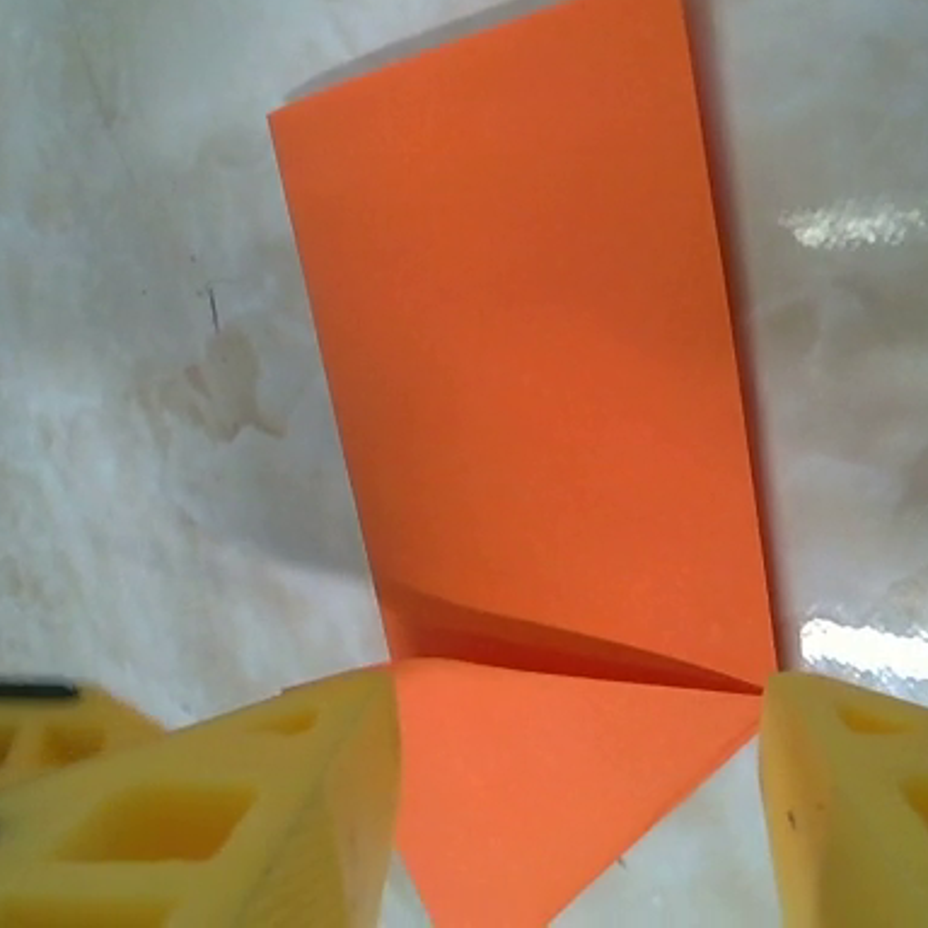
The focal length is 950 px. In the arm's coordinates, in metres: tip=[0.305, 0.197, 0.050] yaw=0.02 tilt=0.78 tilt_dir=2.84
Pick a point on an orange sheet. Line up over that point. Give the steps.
Orange sheet: pixel (525, 370)
Going straight down, the gripper lands at: (805, 575)
Gap right in the picture ≈ -0.050 m
Gap up in the picture ≈ 0.020 m
Picture right, in the arm's axes = (cos(yaw), sin(yaw)) = (cos(0.02), sin(0.02)) = (1.000, 0.020)
Picture up, in the arm's axes = (-sin(yaw), cos(yaw)) = (-0.020, 1.000)
Move = gap right · picture right + gap up · picture up = -0.050 · (1.000, 0.020) + 0.020 · (-0.020, 1.000) = (-0.050, 0.019) m
New position = tip + move = (0.305, 0.197) + (-0.050, 0.019) = (0.255, 0.216) m
Length of the move = √((-0.050)² + 0.019²) = 0.053 m
Lined up already (within 0.02 m)? 0.053 ≥ 0.02, so no
